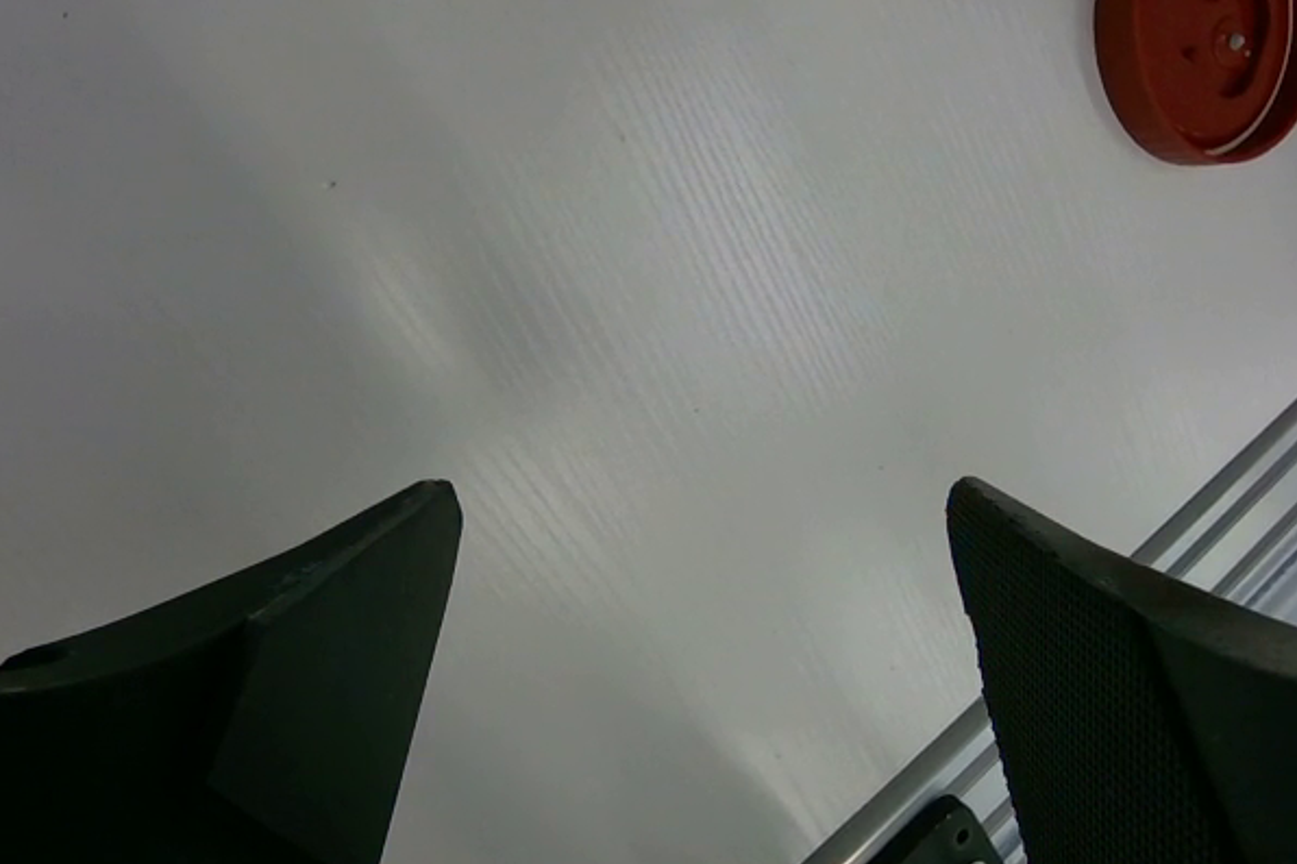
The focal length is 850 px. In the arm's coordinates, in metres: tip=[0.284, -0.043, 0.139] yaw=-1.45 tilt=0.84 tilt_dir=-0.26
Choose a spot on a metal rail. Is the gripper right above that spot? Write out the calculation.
Metal rail: at (1267, 501)
Where the gripper would land: (546, 415)
Error right in the picture ~ 0.361 m
Error up in the picture ~ -0.066 m
Picture right, in the arm's axes = (cos(yaw), sin(yaw)) = (cos(-1.45), sin(-1.45)) = (0.121, -0.993)
Picture up, in the arm's axes = (-sin(yaw), cos(yaw)) = (0.993, 0.121)
Move = error right * picture right + error up * picture up = 0.361 * (0.121, -0.993) + (-0.066) * (0.993, 0.121) = (-0.022, -0.366) m
Goal = tip + move = (0.284, -0.043) + (-0.022, -0.366) = (0.262, -0.409) m
Length of the move = sqrt((-0.022)**2 + (-0.366)**2) = 0.367 m
Lined up (within 0.02 m)? 0.367 >= 0.02, so no
